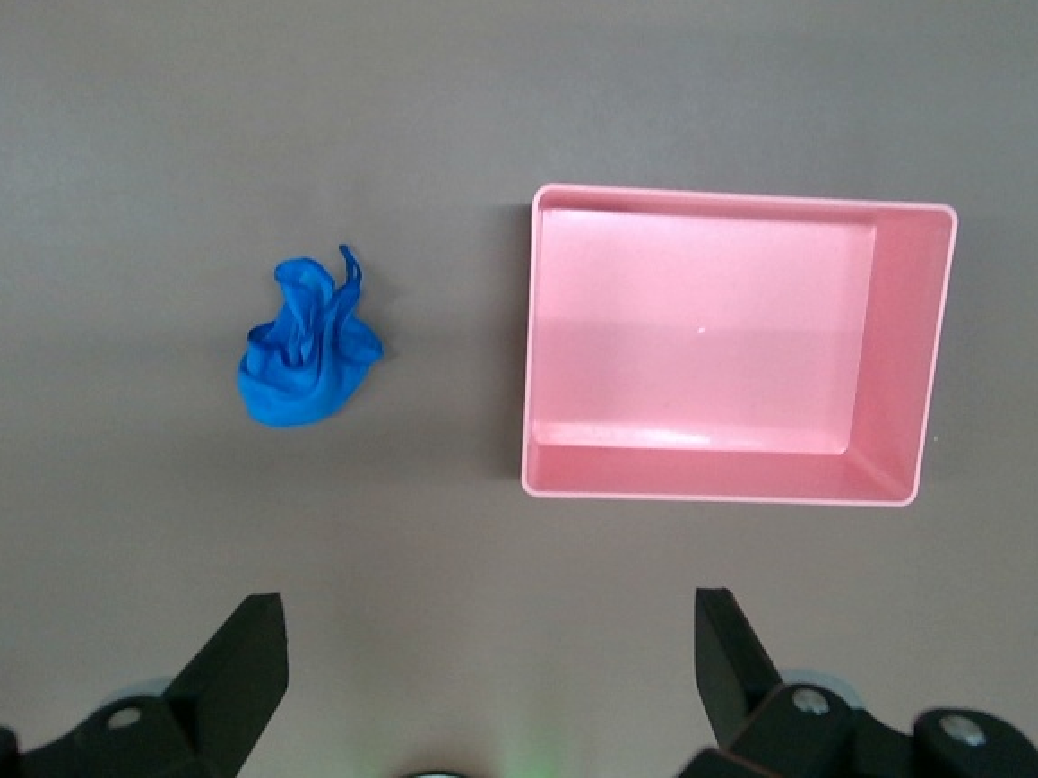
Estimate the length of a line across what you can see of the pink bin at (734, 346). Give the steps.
Real size ~ 32.9 cm
Opposite edges: (529, 339), (934, 356)
Size in pixels = sqrt((934 - 529)**2 + (356 - 339)**2) = 405 px
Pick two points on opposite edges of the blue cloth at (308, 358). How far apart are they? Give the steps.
Real size ~ 13.8 cm
Opposite edges: (281, 262), (324, 416)
Size in pixels = sqrt((324 - 281)**2 + (416 - 262)**2) = 160 px
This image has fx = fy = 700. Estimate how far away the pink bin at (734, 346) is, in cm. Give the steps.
Depth = focal length * real size / size in pixels = 700 * 32.9 / 405 = 56.9 cm
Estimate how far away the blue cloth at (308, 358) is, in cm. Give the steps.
Depth = focal length * real size / size in pixels = 700 * 13.8 / 160 = 60.4 cm
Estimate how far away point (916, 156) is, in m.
0.598
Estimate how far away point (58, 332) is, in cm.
60.9
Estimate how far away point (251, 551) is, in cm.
65.2
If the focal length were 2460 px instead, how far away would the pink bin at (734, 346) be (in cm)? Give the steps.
Depth = focal length * real size / size in pixels = 2460 * 32.9 / 405 = 199.8 cm
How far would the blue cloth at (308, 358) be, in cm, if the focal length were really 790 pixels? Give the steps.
Depth = focal length * real size / size in pixels = 790 * 13.8 / 160 = 68.1 cm
